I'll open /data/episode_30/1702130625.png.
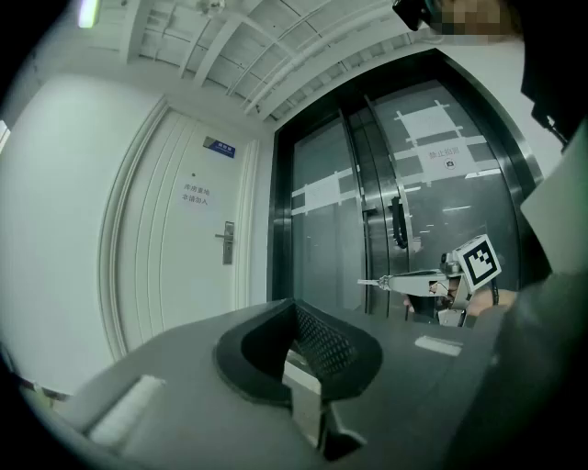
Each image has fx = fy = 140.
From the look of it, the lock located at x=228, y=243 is 101 centimeters from the camera.
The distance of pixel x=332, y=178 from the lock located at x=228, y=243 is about 95 centimeters.
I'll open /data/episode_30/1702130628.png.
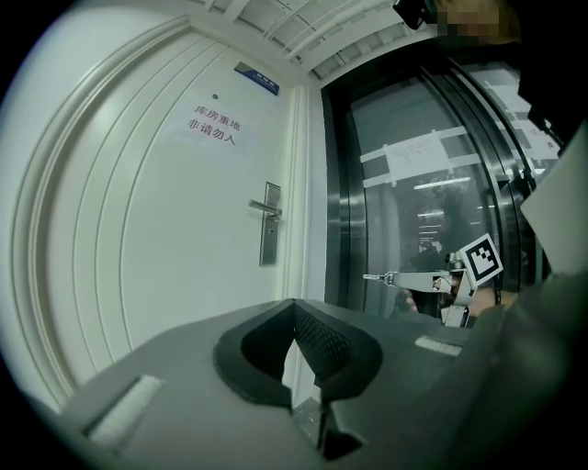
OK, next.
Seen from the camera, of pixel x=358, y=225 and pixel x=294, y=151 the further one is pixel x=358, y=225.
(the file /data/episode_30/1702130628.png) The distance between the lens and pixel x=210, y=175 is 40 centimeters.
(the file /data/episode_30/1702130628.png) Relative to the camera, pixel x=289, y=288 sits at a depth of 53 centimeters.
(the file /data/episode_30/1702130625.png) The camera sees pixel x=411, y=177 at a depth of 59 centimeters.
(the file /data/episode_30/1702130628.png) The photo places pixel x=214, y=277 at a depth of 39 centimeters.
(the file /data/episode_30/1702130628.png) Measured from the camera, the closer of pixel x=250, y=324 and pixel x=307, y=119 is pixel x=250, y=324.
